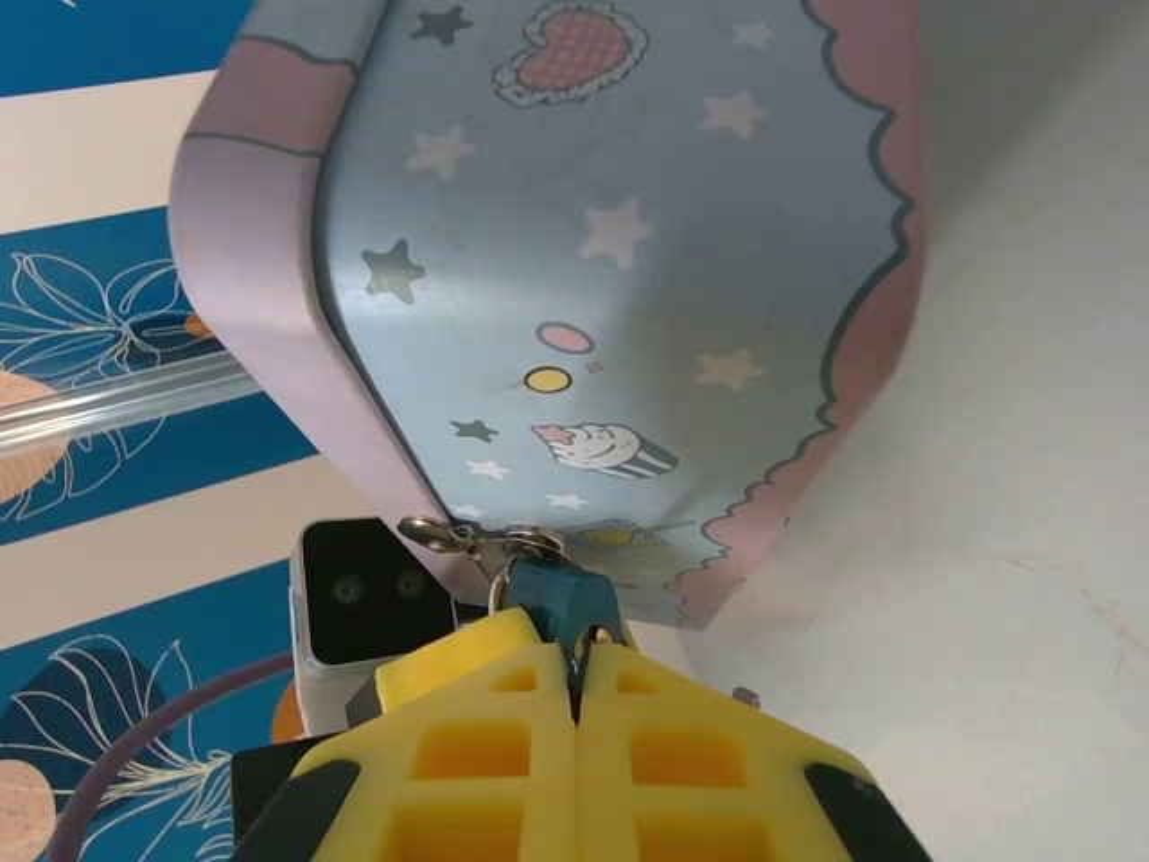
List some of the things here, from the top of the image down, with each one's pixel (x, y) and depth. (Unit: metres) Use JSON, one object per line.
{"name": "pink and blue box", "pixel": [622, 279], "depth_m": 0.065}
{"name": "clear plastic rod", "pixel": [176, 388], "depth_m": 0.800}
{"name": "white and black camera", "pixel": [361, 602], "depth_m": 0.198}

